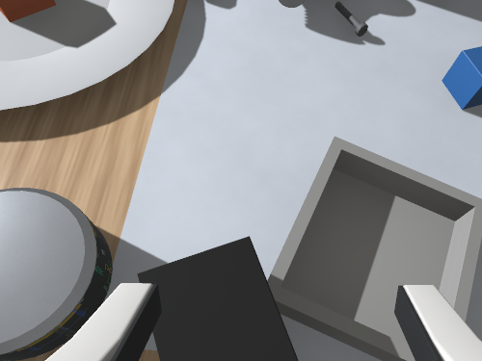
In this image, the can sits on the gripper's left.
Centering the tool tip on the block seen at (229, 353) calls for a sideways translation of 2 cm left.
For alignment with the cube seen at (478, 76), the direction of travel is right.
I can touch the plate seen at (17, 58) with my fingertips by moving 19 cm left, 6 cm up and 21 cm forward.
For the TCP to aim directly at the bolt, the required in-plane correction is 6 cm right and 9 cm up.
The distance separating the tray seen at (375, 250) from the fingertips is 15 cm.
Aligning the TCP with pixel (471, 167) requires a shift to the right.
